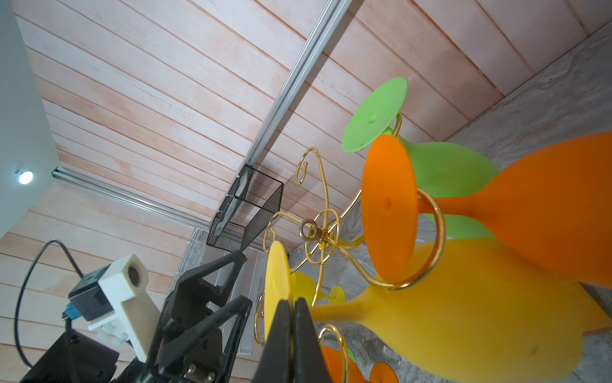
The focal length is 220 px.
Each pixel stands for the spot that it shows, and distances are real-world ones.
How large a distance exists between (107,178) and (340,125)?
854 millimetres

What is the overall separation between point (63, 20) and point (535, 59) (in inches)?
36.83

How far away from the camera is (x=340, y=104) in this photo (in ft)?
1.683

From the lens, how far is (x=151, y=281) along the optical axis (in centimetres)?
73.2

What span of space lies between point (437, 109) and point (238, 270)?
51.9cm

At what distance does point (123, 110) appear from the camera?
21.80 inches

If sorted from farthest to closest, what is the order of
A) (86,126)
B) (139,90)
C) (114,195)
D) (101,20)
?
(114,195) > (86,126) > (139,90) > (101,20)

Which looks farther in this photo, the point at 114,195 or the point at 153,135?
the point at 114,195

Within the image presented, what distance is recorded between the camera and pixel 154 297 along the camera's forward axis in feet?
2.352

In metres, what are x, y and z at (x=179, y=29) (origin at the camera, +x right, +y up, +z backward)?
(-0.260, 0.313, -0.418)

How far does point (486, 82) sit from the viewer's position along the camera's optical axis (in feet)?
1.498

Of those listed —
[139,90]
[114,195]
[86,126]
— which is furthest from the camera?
[114,195]

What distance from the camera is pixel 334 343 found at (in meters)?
0.575

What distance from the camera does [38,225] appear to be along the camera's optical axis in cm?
63.1

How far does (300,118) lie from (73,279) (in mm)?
839

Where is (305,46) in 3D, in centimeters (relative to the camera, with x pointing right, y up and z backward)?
(-0.2, 25.2, -39.4)

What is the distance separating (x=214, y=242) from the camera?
2.445ft

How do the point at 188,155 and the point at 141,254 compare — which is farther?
the point at 141,254

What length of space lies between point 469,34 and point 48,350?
0.700 meters

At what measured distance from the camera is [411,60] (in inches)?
17.19

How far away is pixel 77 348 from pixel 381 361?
0.501 m

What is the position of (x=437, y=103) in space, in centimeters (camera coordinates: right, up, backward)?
(28.6, 18.3, -49.3)

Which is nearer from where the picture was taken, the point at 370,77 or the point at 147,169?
the point at 370,77
